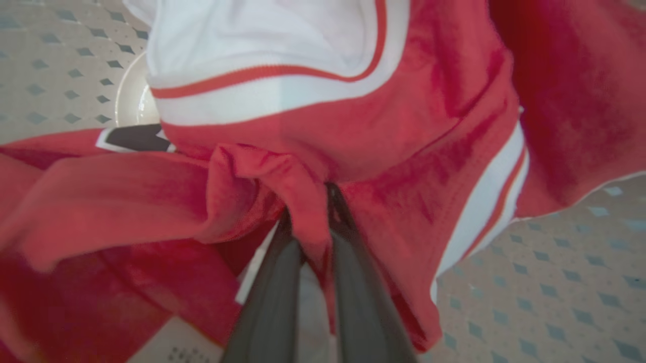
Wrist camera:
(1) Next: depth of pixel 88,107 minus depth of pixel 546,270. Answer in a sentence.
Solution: It's 0.021 m deeper.
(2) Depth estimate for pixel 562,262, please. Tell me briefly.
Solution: Somewhere near 0.104 m.
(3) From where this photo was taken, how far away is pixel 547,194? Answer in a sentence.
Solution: It's 0.108 m away.
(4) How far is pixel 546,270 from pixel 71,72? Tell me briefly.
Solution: About 0.240 m, straight-line.
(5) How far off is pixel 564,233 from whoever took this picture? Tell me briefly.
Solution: Looks like 0.111 m.
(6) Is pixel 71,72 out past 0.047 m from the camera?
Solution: Yes
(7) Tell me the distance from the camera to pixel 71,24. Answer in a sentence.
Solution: The depth is 0.099 m.
